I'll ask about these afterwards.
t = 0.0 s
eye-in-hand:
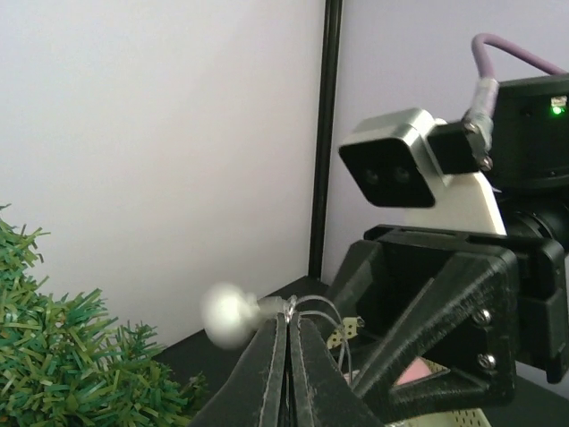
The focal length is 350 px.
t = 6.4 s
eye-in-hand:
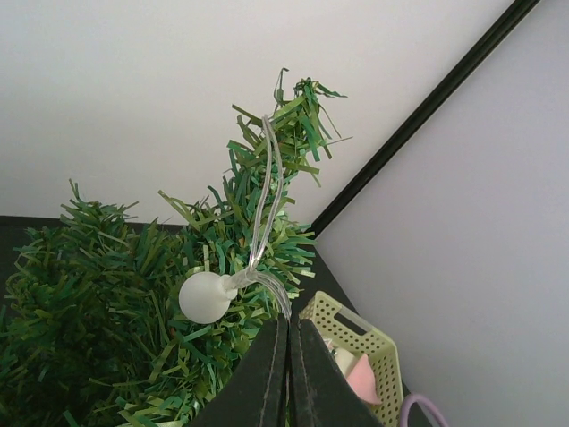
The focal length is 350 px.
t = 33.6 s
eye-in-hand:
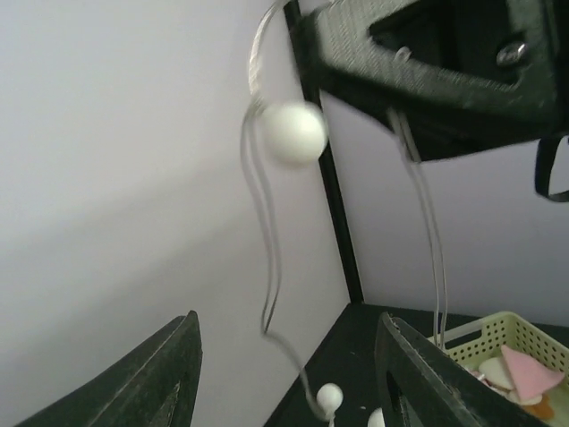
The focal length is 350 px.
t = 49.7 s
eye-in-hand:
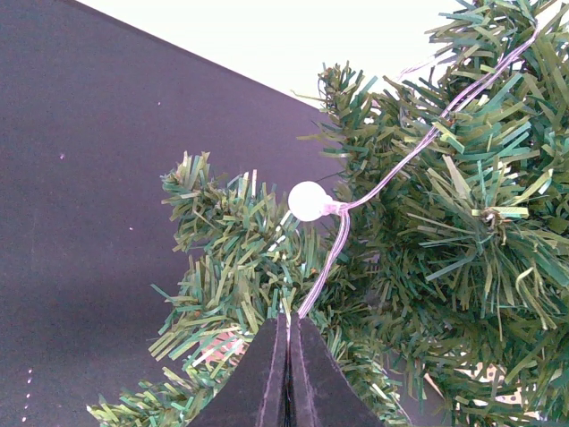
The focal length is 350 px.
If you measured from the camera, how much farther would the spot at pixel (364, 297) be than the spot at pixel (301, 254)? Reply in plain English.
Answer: 2.9 cm, approximately.
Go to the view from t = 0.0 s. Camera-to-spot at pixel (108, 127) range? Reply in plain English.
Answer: Its depth is about 54.6 cm.
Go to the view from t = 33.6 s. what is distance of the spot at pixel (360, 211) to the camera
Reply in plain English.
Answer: Close to 90.9 cm.
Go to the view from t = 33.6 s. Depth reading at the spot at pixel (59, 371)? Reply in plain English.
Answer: Its depth is about 39.6 cm.
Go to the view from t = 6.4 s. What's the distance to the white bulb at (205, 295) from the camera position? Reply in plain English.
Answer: Approximately 11.1 cm.
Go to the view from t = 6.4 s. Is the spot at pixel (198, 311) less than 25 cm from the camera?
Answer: Yes
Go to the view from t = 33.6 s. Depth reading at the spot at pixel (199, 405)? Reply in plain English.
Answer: 55.4 cm or so.
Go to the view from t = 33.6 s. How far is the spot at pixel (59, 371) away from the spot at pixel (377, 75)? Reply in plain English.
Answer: Around 46.6 cm, point to point.
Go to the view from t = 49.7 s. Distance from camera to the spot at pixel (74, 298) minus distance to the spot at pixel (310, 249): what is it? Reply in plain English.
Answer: Around 9.0 cm, I think.
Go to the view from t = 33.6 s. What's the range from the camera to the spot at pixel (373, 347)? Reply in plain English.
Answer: The camera is 78.1 cm from the spot at pixel (373, 347).
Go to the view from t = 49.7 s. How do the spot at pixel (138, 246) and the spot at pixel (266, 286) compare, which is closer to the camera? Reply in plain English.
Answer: The spot at pixel (266, 286) is closer to the camera.
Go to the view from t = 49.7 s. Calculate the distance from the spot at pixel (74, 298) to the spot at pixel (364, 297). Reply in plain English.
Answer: Estimated: 20.9 cm.
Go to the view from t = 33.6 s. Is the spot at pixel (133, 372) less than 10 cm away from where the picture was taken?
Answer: Yes
